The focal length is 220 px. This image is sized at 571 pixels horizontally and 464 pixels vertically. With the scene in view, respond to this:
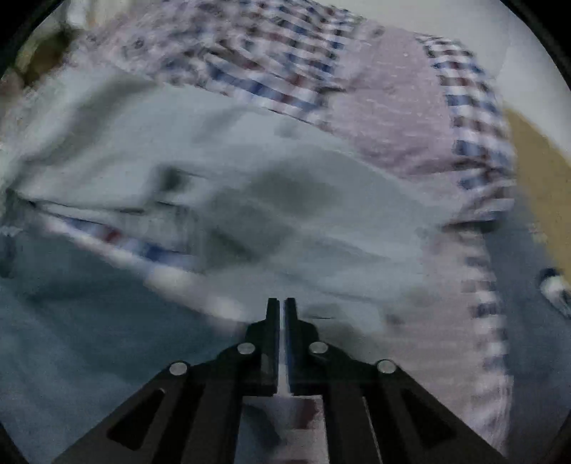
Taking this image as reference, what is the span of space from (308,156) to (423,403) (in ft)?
0.542

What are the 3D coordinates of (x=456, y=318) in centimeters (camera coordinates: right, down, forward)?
(20.5, 8.2, 18.7)

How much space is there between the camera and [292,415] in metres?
0.111

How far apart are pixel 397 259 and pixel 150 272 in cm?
19.7

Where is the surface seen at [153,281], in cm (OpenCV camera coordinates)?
(-9.7, 2.5, 14.5)

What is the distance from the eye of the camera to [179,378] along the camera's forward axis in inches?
2.29

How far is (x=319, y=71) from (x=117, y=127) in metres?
0.362

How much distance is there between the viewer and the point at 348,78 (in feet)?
1.056

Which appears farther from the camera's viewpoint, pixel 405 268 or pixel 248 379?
pixel 405 268

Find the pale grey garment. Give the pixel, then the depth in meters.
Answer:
[250, 171], 0.131 meters

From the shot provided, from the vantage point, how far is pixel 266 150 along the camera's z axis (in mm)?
142

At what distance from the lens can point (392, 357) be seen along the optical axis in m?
0.148

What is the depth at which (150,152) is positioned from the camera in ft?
0.655

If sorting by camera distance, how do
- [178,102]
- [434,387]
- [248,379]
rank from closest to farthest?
[248,379], [434,387], [178,102]

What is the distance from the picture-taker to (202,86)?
0.282 m

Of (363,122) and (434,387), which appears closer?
(434,387)

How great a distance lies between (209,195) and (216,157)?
0.030 m

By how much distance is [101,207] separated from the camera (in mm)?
159
